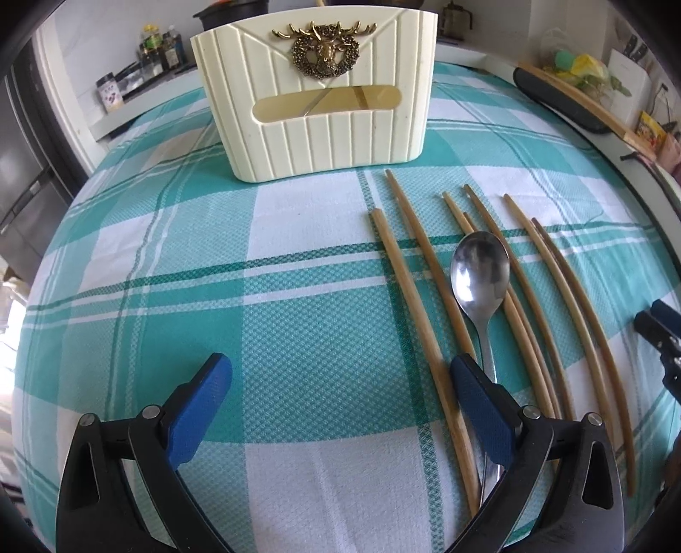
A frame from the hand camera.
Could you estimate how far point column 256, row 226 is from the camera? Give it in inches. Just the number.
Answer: 6.4
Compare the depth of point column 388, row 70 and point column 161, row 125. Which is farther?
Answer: point column 161, row 125
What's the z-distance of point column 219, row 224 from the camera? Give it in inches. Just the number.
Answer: 6.5
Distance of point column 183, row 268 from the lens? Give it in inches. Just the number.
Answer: 5.8
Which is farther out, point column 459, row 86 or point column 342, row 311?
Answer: point column 459, row 86
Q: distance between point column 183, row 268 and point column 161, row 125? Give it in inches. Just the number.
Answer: 14.9
